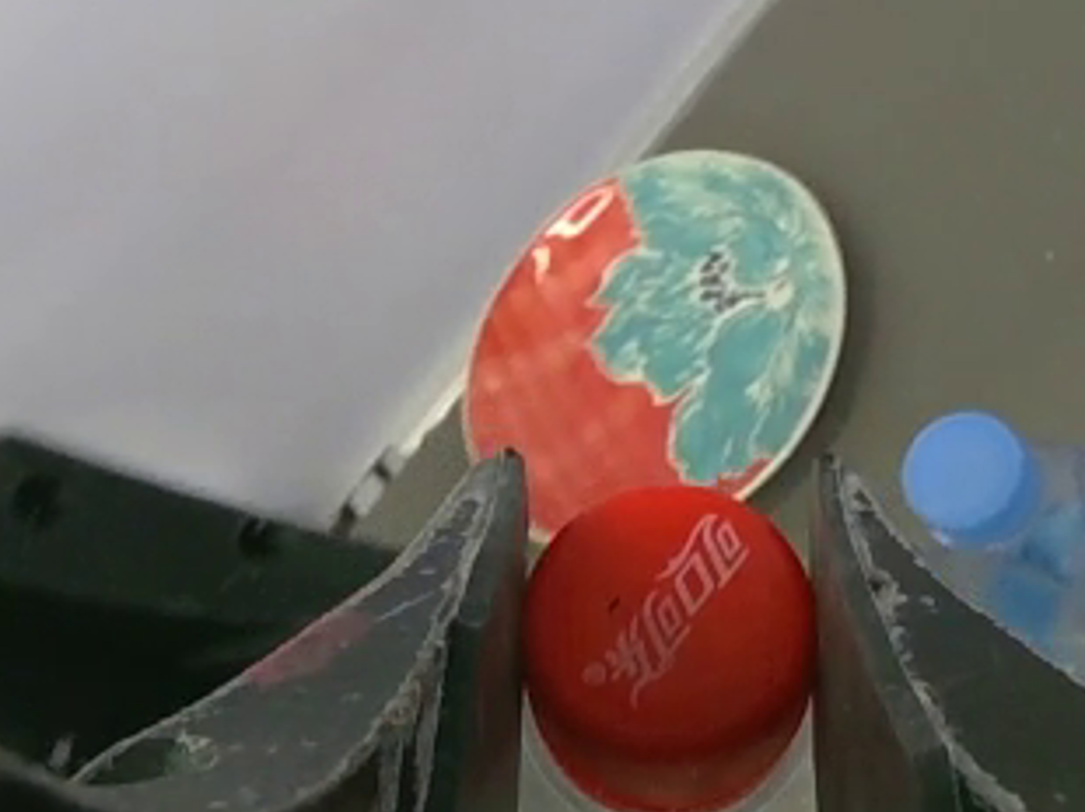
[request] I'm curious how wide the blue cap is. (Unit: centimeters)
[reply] 3.6
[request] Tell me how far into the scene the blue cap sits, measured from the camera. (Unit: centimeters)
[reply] 35.1
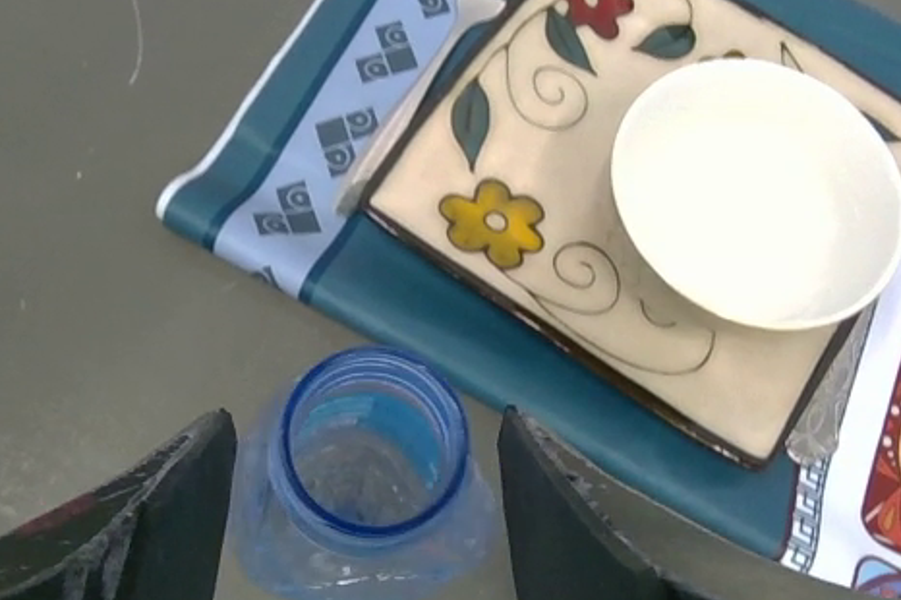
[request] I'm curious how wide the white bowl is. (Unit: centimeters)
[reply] 11.5
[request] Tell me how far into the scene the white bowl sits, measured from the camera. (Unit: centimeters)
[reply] 30.0
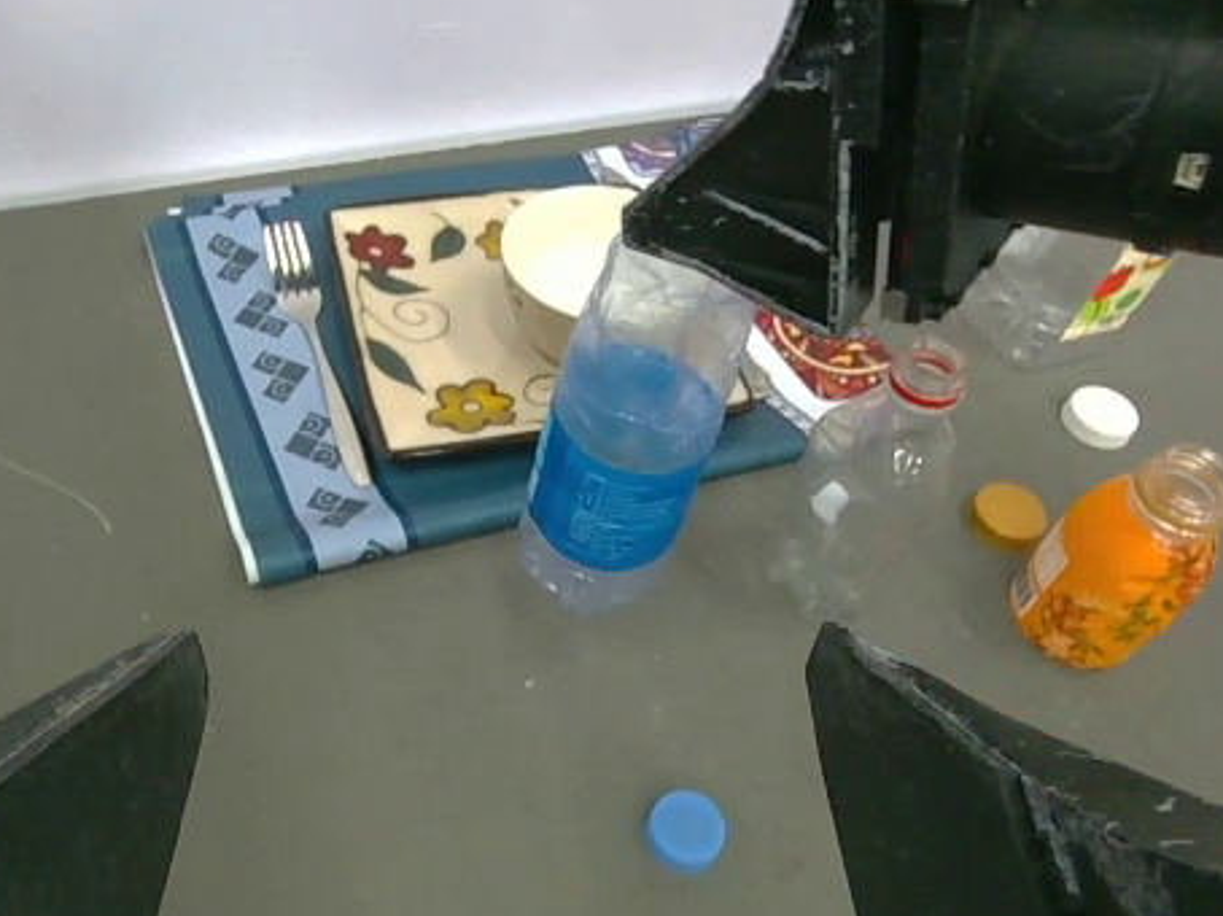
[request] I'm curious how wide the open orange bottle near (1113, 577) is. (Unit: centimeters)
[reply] 6.4
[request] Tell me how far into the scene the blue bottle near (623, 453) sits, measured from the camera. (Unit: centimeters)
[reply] 36.1
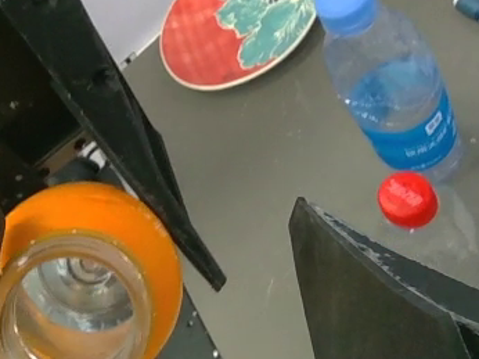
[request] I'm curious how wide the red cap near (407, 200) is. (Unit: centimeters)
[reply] 3.0
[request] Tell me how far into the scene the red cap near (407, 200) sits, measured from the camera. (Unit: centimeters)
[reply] 29.5
